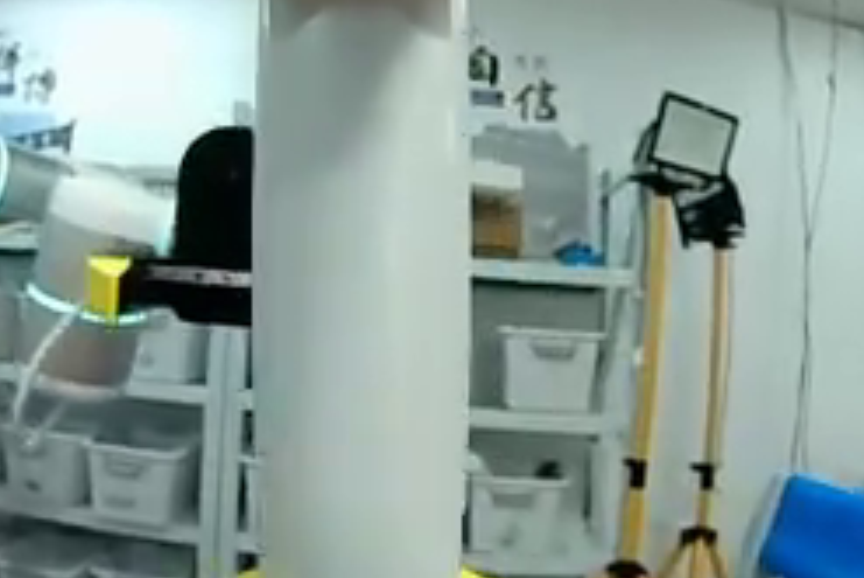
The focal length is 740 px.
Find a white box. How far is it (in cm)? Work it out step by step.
Pixel: (547, 366)
Edges: (506, 368), (597, 373)
Size in pixels = sqrt((597 - 506)**2 + (373 - 368)**2) = 91 px
Actual size ~ 26.4 cm
Distance from the camera = focal length * actual size / size in pixels = 740 * 26.4 / 91 = 214.7 cm
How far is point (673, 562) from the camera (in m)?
2.036
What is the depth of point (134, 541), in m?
2.380
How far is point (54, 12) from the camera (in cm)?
279.6
